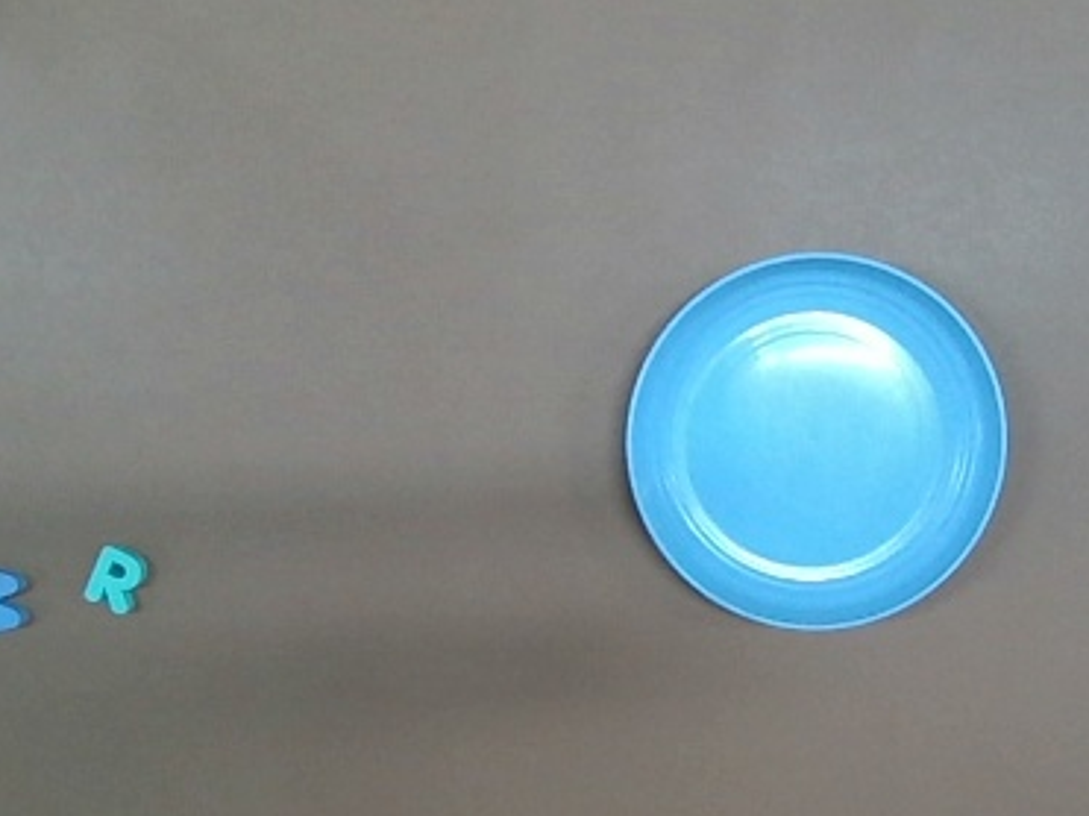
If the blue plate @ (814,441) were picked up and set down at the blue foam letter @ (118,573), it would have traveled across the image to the left.
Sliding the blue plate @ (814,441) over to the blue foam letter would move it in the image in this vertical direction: down.
